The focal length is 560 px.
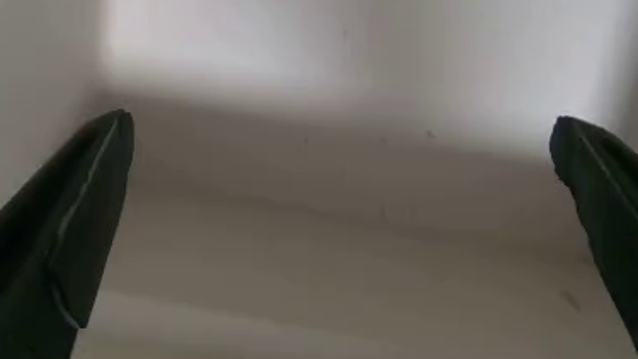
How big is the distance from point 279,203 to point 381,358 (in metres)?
0.145

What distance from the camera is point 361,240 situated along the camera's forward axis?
335mm

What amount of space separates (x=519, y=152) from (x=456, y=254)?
0.248ft

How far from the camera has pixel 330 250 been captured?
0.319 meters

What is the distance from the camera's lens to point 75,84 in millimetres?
298

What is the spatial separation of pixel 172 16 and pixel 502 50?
198mm

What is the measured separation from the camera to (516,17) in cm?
31.6

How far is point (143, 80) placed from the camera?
34.2cm

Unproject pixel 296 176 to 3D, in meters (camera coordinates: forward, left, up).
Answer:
(0.360, 0.015, 0.003)

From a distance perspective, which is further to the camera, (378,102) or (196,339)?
(378,102)

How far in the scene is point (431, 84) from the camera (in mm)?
336

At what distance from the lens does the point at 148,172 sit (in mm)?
362

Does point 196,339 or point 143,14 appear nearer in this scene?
point 196,339

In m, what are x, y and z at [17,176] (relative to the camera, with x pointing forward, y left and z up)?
(0.251, 0.139, 0.002)

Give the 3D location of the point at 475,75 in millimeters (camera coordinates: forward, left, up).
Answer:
(332, -94, 63)

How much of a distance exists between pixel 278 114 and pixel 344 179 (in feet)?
0.196

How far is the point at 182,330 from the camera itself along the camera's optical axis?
0.242 meters

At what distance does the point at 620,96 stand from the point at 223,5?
0.238m

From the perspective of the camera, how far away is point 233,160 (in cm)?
35.8
